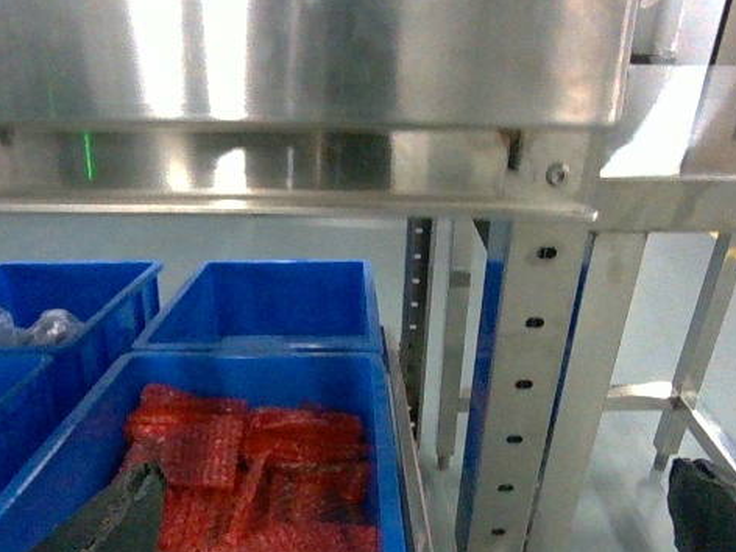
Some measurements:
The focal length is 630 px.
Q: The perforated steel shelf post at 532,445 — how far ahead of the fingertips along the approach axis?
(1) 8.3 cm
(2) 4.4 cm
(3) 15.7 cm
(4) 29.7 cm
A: 4
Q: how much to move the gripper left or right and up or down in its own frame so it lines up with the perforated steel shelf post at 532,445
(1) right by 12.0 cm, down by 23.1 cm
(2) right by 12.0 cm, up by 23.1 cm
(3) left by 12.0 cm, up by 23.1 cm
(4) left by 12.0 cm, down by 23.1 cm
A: 1
